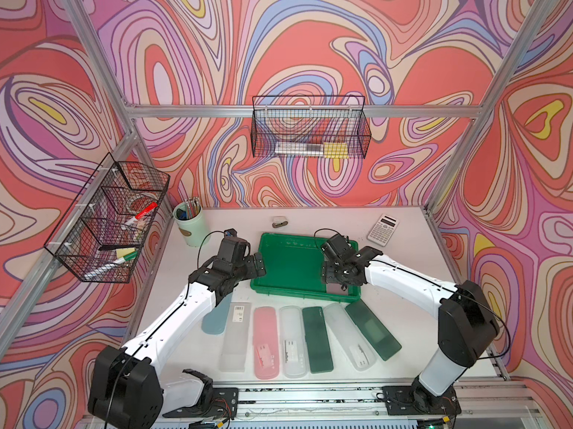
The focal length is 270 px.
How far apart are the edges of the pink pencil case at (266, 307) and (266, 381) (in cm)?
22.2
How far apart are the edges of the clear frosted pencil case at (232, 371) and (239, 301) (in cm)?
20.9
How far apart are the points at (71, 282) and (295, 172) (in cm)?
82.7
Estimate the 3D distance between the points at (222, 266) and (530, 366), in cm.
88.0
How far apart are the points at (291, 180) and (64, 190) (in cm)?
76.1
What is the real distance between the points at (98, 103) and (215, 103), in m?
0.34
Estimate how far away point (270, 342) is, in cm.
84.4
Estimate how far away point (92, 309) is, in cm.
78.6
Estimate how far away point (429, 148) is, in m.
1.05
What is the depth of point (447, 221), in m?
1.15
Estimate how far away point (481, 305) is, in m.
0.48
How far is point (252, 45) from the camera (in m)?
0.79
